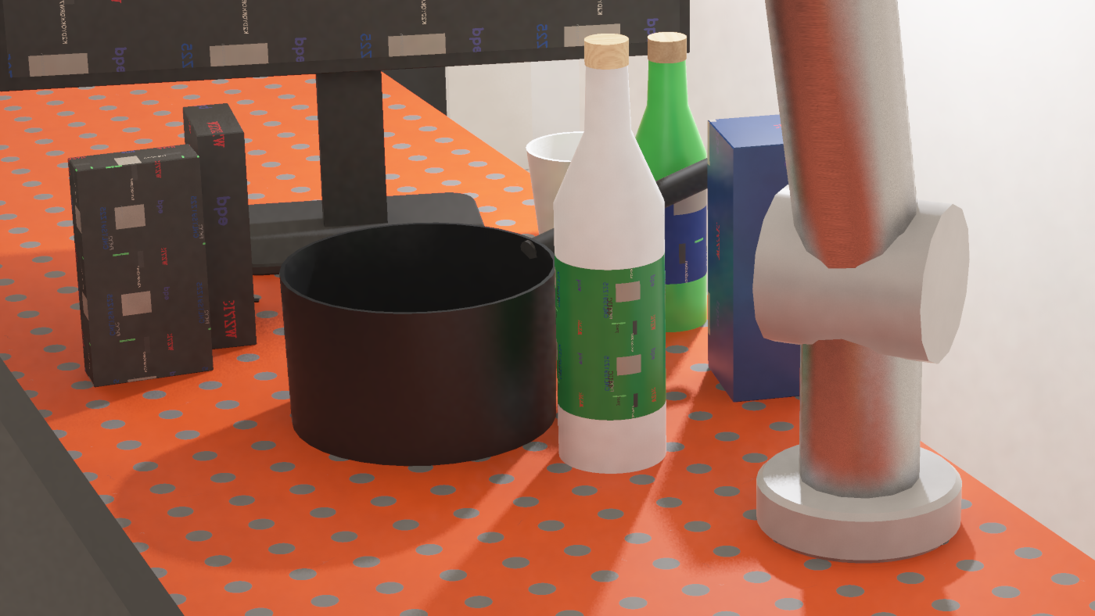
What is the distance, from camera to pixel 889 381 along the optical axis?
1.85 meters

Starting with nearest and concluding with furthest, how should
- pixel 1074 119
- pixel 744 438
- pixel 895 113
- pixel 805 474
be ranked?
1. pixel 895 113
2. pixel 805 474
3. pixel 744 438
4. pixel 1074 119

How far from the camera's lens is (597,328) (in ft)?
6.46

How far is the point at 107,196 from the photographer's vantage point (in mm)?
2137

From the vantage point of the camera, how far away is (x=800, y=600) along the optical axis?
1.81 meters

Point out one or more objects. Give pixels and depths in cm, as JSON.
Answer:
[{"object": "monitor", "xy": [324, 51], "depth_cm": 243.9}, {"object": "box", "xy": [141, 264], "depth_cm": 216.2}]

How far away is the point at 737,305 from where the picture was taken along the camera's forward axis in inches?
82.65

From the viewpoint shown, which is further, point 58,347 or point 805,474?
point 58,347

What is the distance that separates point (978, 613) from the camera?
1.79 metres

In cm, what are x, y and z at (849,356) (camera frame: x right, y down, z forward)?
(19.3, 3.1, 183.9)

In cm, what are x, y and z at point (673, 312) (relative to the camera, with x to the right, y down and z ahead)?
(9.8, 0.3, 226.1)

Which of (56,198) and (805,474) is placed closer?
(805,474)

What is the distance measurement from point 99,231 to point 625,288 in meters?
0.43

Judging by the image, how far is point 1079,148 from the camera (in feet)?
7.87

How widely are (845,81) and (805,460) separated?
28.7 centimetres

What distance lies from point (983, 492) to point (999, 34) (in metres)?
0.65

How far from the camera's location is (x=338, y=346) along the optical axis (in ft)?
6.59

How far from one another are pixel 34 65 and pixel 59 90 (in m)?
0.57
